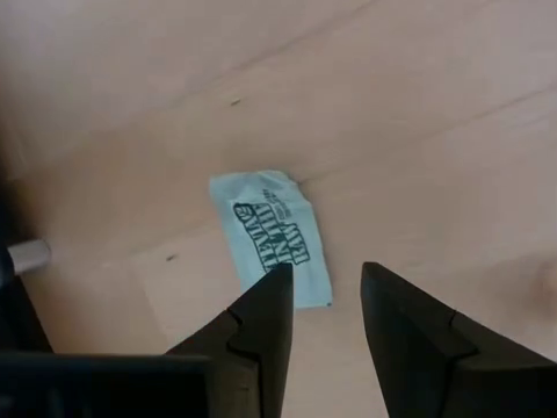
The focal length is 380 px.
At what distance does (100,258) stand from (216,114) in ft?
0.26

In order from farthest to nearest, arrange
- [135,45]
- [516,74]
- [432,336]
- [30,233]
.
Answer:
[30,233] > [135,45] > [516,74] > [432,336]

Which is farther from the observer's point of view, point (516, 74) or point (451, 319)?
point (516, 74)

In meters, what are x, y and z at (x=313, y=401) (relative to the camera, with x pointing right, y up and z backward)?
(0.015, -0.080, -0.154)

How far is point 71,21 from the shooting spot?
144 mm

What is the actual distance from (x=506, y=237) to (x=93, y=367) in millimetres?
137

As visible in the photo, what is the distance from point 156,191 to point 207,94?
0.04 m

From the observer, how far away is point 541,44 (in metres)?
0.12

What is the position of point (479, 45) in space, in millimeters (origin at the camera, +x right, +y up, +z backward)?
(66, 53, -122)

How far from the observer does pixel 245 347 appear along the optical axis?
5.9 cm

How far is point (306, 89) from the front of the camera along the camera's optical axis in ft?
0.44

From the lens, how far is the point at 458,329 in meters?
0.07

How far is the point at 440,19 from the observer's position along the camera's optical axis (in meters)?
0.12

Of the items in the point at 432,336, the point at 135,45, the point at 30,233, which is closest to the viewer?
the point at 432,336

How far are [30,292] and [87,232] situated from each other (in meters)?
0.04

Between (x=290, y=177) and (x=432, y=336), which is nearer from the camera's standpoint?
(x=432, y=336)

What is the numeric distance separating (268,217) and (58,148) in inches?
3.64

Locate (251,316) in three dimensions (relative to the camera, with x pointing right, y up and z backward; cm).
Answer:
(-0.5, -2.0, -7.0)

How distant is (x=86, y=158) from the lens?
153mm

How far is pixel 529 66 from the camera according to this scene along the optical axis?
0.12 m

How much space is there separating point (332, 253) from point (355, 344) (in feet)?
0.12

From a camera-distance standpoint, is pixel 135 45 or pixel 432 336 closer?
pixel 432 336

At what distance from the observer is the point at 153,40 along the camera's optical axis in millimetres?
140
